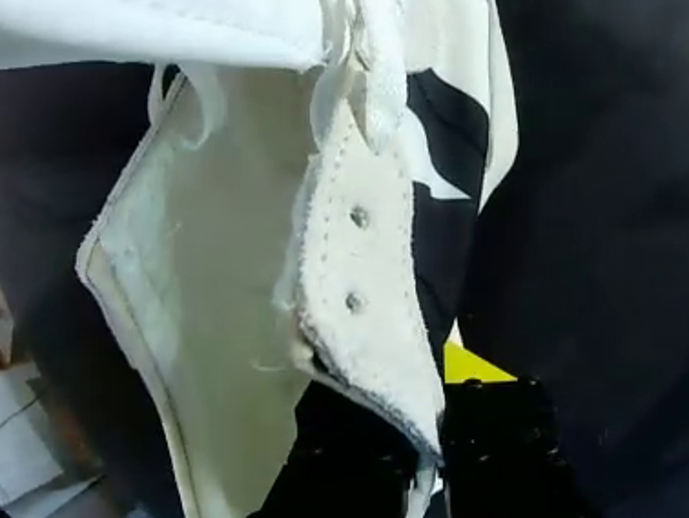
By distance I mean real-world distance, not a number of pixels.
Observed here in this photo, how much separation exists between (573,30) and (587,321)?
18.9 cm

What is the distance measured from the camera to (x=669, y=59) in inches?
6.52

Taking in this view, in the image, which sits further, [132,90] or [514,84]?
[132,90]

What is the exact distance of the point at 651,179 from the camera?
0.180m

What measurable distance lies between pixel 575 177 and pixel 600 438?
0.181m

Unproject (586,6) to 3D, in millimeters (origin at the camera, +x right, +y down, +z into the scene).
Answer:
(155, -167, 176)

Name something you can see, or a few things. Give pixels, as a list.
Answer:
- shoe [254,245]

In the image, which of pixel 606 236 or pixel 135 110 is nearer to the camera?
pixel 606 236

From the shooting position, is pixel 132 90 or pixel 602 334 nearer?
pixel 602 334

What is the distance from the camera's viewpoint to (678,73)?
16.5 centimetres

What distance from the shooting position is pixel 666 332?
0.186 metres

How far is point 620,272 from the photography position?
7.49 inches

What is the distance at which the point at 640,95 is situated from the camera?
0.575 ft

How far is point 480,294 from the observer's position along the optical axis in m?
0.208

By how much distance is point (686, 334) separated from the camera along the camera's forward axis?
0.183 m

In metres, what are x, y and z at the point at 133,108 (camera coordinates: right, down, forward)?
(-0.165, -0.103, 0.243)

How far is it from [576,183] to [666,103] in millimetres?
96

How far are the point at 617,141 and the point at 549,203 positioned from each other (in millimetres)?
63
